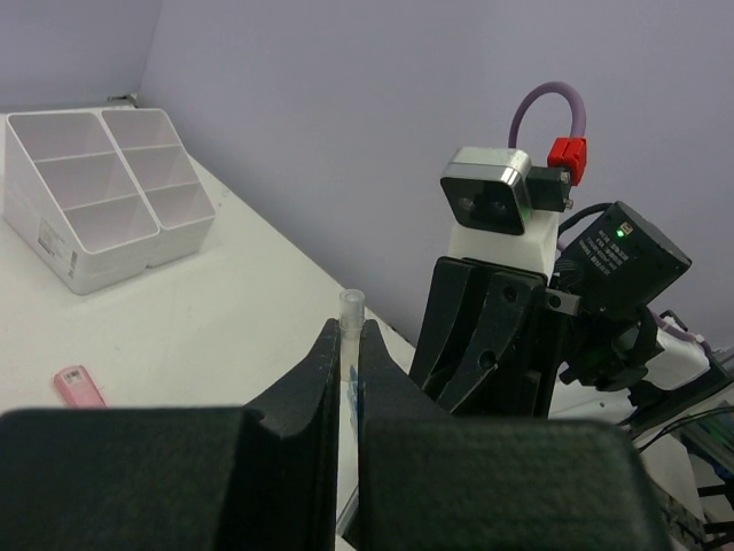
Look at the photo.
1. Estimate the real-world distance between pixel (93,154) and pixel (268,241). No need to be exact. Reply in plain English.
I get 296 mm.
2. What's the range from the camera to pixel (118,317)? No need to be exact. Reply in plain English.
The depth is 507 mm.
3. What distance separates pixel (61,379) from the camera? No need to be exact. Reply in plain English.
It's about 419 mm away.
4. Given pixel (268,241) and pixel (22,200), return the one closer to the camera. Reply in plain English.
Should be pixel (22,200).
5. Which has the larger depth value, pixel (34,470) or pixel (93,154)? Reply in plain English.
I'd go with pixel (93,154).
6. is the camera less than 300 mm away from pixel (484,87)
No.
